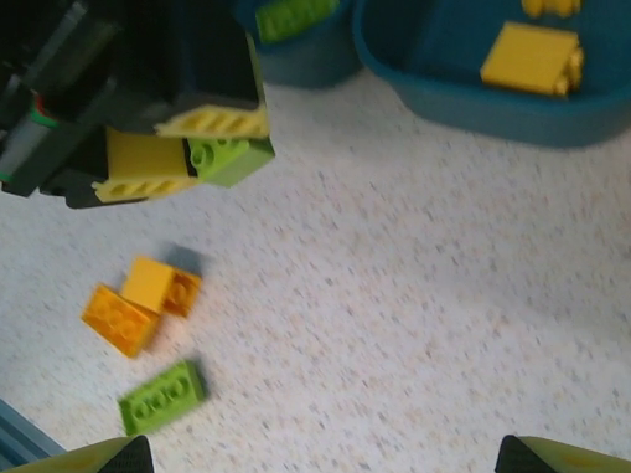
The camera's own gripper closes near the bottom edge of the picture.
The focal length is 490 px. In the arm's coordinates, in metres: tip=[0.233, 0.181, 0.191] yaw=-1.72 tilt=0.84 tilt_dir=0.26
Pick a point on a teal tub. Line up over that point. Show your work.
Teal tub: at (305, 58)
Where the gripper would land: (465, 437)
Error right in the picture: about -0.065 m
Error up in the picture: about 0.220 m
Picture right, in the arm's axes = (cos(yaw), sin(yaw)) = (cos(-1.72), sin(-1.72)) = (-0.149, -0.989)
Picture up, in the arm's axes = (-sin(yaw), cos(yaw)) = (0.989, -0.149)
Move = error right * picture right + error up * picture up = -0.065 * (-0.149, -0.989) + 0.220 * (0.989, -0.149) = (0.227, 0.032) m
Goal = tip + move = (0.233, 0.181) + (0.227, 0.032) = (0.460, 0.213) m
Distance to move = sqrt(0.227^2 + 0.032^2) = 0.229 m
Already lined up (within 0.02 m)? 0.229 >= 0.02, so no
